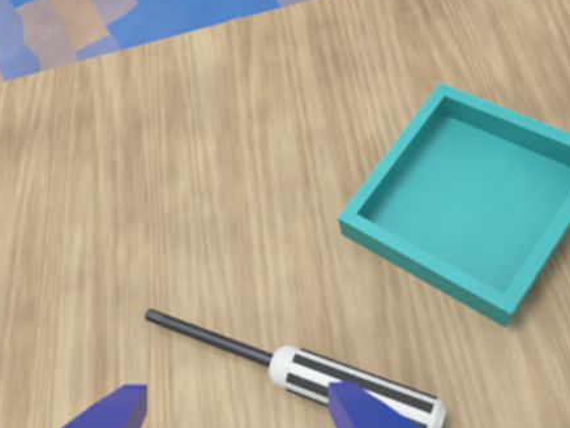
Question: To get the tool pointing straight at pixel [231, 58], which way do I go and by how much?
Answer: 0.3 cm left and 15.2 cm up.

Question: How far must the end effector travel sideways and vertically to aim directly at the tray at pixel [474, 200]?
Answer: 12.0 cm right and 5.6 cm up.

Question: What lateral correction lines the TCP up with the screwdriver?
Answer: 3.5 cm right.

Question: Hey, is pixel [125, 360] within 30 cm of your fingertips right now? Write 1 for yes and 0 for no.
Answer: 1

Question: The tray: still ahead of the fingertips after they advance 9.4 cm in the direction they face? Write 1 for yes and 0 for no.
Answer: 1

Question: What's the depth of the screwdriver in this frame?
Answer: 26.8 cm.

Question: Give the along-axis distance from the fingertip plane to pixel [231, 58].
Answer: 23.6 cm.

